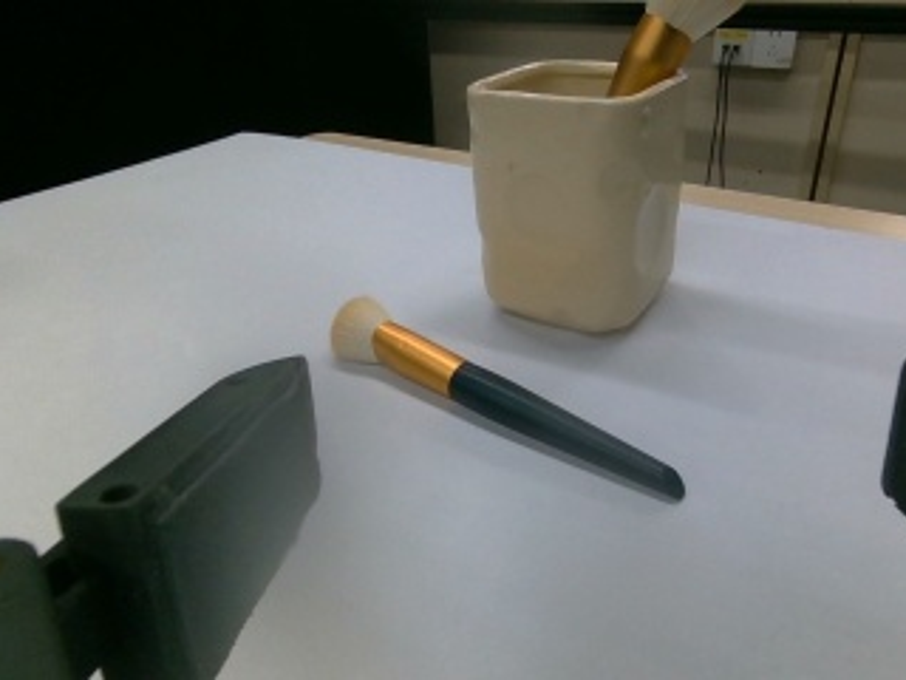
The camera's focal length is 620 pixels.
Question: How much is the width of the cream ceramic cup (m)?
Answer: 0.093 metres

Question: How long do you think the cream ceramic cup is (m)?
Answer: 0.134 metres

